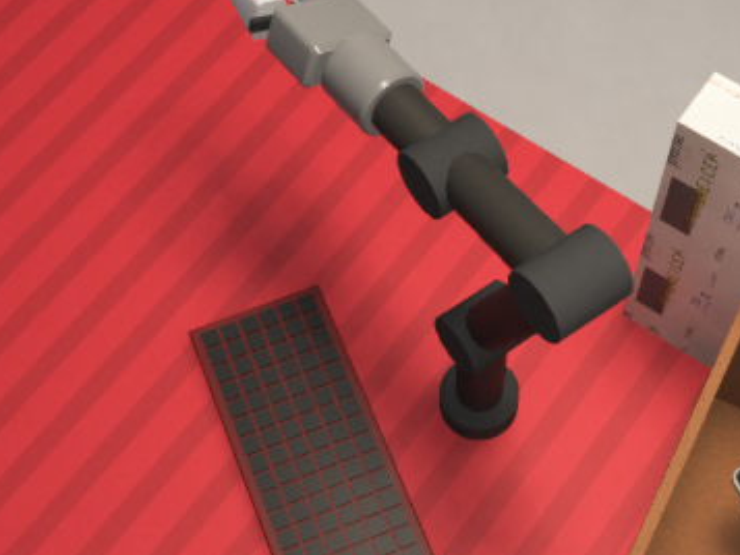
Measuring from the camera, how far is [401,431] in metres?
1.185

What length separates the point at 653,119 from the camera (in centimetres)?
208.3

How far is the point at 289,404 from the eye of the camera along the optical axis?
3.888 ft

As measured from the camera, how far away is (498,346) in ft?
3.273

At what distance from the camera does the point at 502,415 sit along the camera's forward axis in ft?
3.773

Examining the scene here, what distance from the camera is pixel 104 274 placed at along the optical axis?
1.278 metres

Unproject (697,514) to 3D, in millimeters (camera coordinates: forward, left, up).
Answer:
(1130, -291, -211)

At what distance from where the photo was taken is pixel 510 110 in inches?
82.77

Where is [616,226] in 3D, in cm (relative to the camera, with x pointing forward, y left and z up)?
(127.6, -24.4, 5.0)

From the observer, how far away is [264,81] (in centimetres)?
137.8

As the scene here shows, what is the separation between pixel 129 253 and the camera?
1.287m
